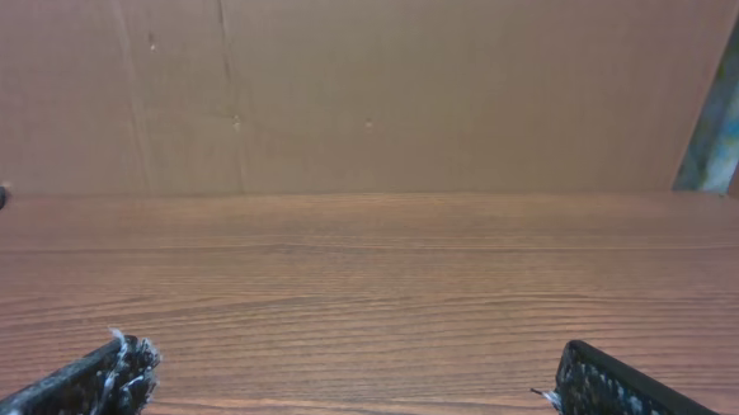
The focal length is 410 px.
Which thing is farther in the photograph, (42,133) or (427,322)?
(42,133)

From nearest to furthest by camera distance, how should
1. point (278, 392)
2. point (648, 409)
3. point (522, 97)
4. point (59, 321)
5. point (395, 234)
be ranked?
point (648, 409), point (278, 392), point (59, 321), point (395, 234), point (522, 97)

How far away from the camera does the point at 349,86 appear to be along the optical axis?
0.57 metres

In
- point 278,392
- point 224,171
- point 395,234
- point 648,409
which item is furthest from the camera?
point 224,171

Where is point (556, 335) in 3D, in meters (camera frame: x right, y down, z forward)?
(0.162, 0.111, 0.359)

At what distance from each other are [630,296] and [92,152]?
724mm

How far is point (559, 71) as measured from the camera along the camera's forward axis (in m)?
0.57

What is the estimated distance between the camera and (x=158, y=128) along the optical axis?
59.5cm

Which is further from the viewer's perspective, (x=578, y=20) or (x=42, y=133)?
(x=42, y=133)

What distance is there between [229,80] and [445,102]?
30.4 centimetres

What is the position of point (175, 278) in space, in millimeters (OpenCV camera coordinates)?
(-208, 76, 435)

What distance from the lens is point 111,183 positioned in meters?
0.63

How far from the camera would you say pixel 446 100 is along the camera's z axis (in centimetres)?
58.5

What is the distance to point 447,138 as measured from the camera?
23.93 inches

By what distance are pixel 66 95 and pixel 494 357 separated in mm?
648

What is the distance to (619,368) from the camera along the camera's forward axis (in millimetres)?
79

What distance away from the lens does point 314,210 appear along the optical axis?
1.925ft

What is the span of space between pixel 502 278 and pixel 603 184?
1.059 feet

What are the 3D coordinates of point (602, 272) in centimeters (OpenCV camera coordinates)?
(25.0, 7.0, 44.5)

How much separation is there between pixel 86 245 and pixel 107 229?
45 mm

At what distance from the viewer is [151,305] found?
39.6 centimetres

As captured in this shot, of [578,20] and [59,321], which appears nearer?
[59,321]

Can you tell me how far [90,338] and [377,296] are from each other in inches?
10.29
